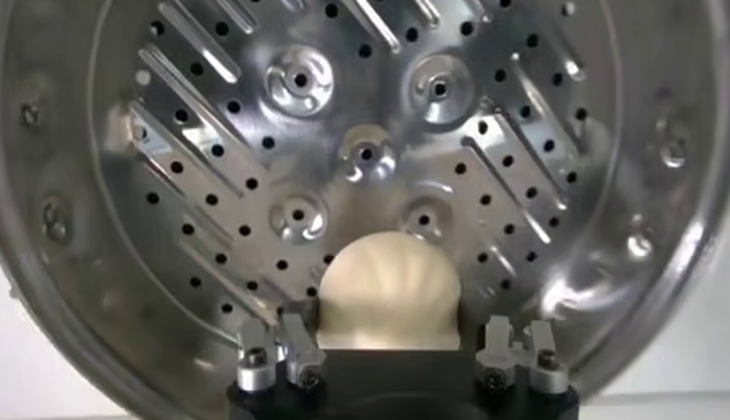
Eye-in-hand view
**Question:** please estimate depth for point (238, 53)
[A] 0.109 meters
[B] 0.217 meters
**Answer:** B

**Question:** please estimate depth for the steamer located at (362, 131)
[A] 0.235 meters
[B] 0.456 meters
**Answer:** A

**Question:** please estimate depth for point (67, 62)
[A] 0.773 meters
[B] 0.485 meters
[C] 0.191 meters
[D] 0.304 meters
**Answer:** C

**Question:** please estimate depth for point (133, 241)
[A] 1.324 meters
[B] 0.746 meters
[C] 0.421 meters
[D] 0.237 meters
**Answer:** D

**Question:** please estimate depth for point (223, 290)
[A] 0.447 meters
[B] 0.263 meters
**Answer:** B

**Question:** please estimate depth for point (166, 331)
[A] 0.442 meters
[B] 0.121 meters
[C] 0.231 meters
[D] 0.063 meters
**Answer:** C

